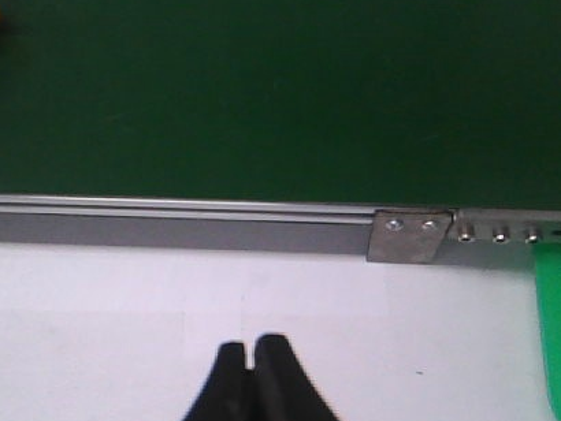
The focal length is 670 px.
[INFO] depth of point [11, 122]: 12.7 inches.
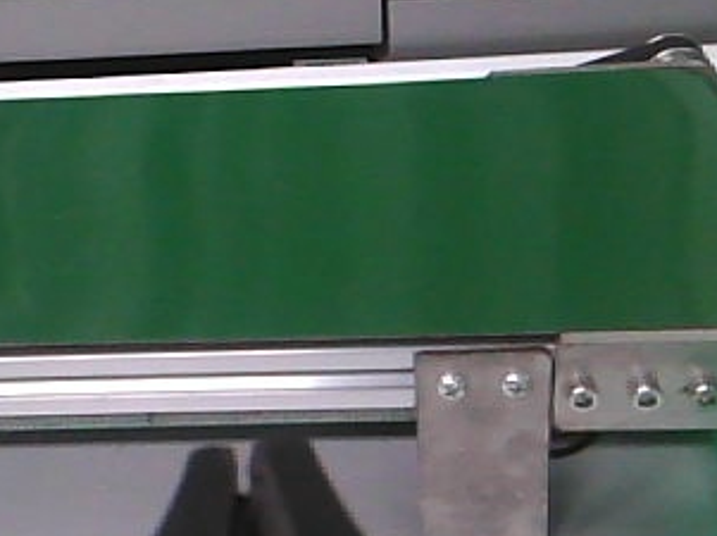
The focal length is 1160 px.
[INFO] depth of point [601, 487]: 13.9 inches.
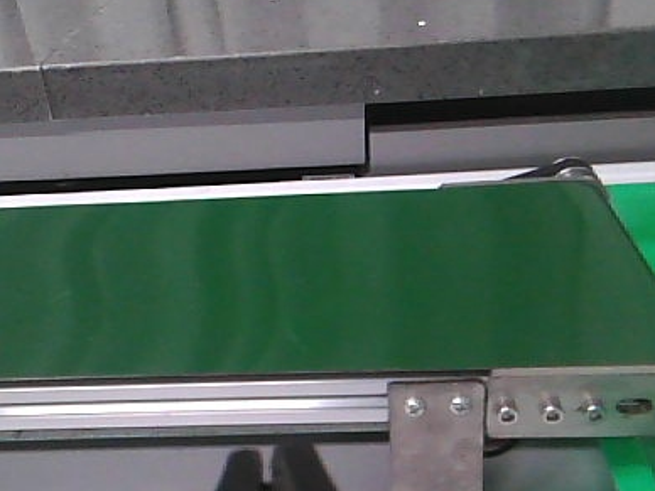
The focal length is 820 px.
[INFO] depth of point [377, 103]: 23.2 inches.
